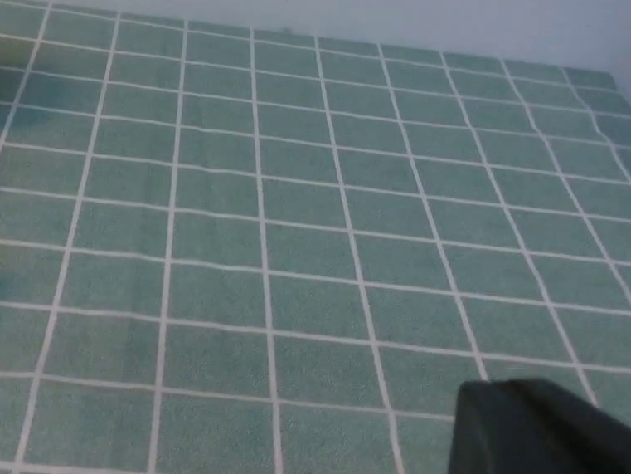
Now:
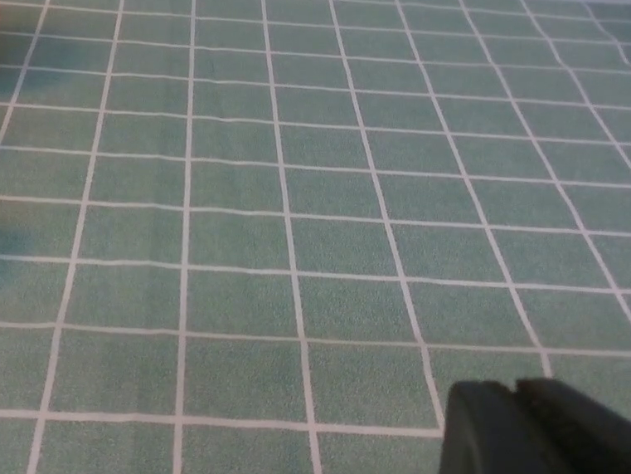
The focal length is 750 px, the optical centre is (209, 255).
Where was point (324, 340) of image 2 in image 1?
[296, 402]
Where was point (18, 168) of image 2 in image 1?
[4, 209]
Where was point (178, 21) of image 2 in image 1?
[168, 65]
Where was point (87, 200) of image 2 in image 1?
[71, 246]
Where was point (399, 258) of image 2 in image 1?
[371, 321]
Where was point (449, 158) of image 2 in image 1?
[424, 221]
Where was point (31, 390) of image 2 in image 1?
[6, 440]
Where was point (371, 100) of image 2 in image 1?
[352, 157]
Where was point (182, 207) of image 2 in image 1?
[163, 258]
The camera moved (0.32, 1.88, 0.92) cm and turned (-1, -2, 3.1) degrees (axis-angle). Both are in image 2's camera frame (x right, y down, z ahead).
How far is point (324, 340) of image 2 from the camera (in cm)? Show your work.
Match in image 1: (296, 402)
Lens distortion: small
Corrected for the turn = (296, 402) rotated by (1, 2, -3.1) degrees = (330, 384)
Disparity in y = 384 − 340 = 44 px
Pixels from centre = 384 − 255 = 129 px
Depth = (focal length × move down − pixels from centre × move ahead) / disparity = (750 × 1.88 − 129 × 0.92) / 44 = (1410 − 118.68) / 44 = 1291.32 / 44 = 29.3 cm
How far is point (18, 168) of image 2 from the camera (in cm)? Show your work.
Match in image 1: (4, 209)
Lens distortion: small
Corrected for the turn = (4, 209) rotated by (1, 2, -3.1) degrees = (29, 207)
Disparity in y = 207 − 168 = 39 px
Pixels from centre = 207 − 255 = -48 px
Depth = (focal length × move down − pixels from centre × move ahead) / disparity = (750 × 1.88 − (-48) × 0.92) / 39 = (1410 − (-44.16)) / 39 = 1454.16 / 39 = 37.3 cm
